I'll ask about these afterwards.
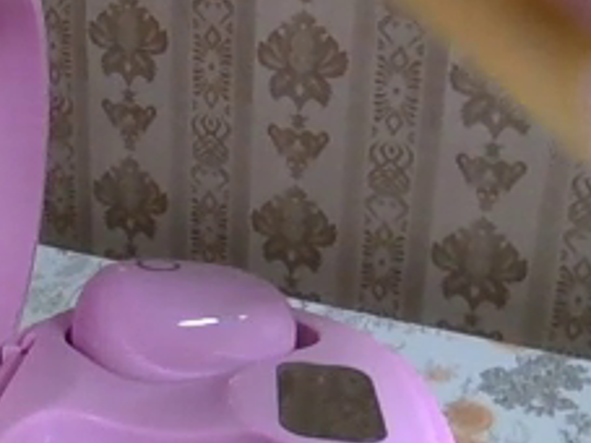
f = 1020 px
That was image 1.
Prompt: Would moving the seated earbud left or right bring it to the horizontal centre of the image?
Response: right

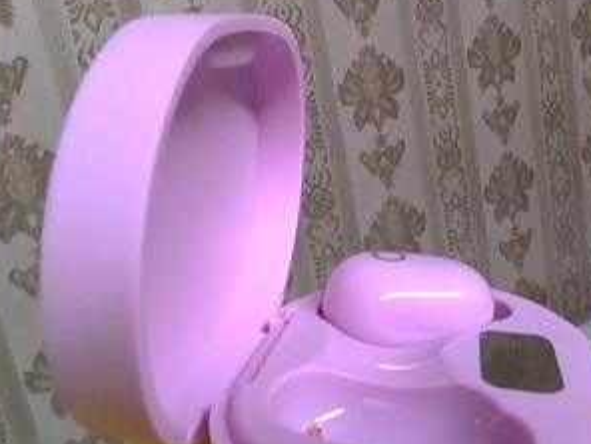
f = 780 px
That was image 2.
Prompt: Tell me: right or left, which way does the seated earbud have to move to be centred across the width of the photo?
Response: left

